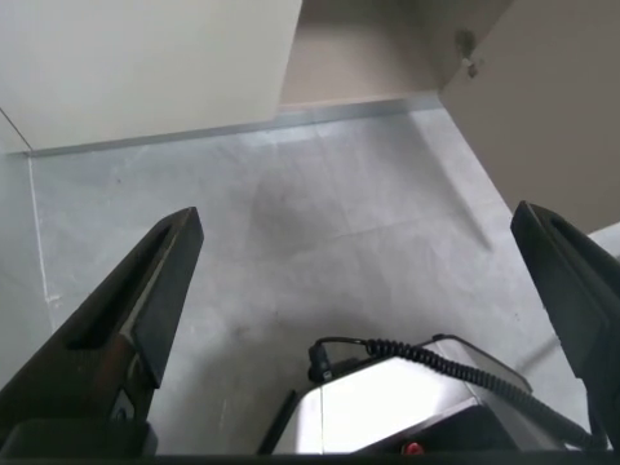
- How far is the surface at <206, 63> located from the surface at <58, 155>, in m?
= 0.356
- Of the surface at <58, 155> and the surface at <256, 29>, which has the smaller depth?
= surface at <256, 29>
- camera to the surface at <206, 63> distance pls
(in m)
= 0.577
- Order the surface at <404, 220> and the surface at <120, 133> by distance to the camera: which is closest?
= surface at <120, 133>
